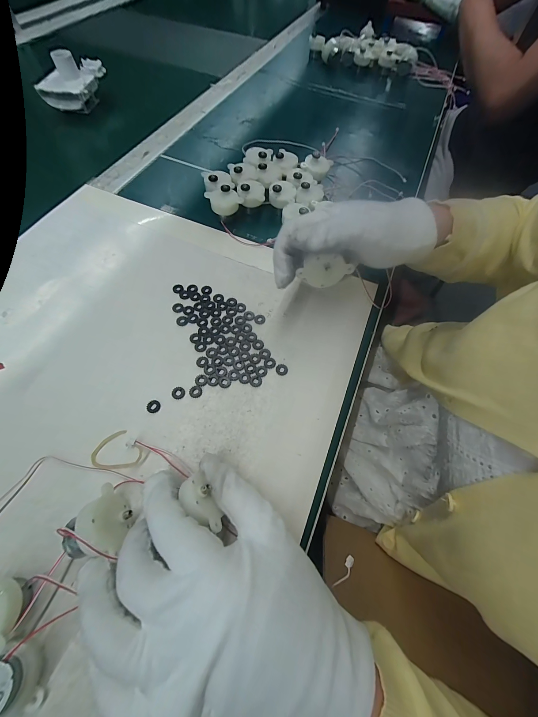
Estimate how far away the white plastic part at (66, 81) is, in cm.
40.0
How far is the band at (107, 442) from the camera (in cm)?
19.8
